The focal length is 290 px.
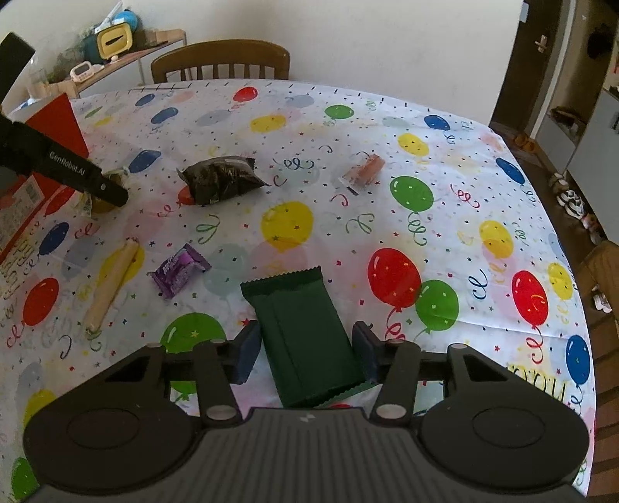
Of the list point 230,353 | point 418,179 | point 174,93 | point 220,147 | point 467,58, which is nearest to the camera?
point 230,353

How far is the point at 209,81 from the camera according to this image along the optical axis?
440 mm

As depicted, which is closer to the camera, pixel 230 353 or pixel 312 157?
pixel 230 353

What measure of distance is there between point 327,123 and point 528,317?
0.993 ft

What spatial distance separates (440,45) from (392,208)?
947mm

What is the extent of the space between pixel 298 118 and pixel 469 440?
0.367 meters

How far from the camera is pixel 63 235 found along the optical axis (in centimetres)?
21.3

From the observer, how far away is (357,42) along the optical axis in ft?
2.660

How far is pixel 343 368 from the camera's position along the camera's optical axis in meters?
0.125

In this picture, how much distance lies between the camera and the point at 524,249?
216 millimetres

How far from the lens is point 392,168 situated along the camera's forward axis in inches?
10.88

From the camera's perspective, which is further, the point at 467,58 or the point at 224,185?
the point at 467,58

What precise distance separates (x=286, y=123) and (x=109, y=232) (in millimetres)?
236

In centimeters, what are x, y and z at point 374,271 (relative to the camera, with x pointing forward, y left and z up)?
(19.6, -4.7, -0.9)

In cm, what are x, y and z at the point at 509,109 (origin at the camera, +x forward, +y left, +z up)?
(191.1, -186.6, 136.9)

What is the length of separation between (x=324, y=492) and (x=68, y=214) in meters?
0.336

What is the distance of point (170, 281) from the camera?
0.604 feet

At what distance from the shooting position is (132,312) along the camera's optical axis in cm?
17.0

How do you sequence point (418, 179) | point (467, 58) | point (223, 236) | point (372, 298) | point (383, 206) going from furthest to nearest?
point (467, 58) → point (418, 179) → point (383, 206) → point (223, 236) → point (372, 298)

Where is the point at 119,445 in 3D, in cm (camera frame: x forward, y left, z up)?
(3.9, 3.6, -3.6)

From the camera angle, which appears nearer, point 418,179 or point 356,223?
point 356,223

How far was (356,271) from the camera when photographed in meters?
0.196

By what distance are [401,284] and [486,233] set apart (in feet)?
0.363
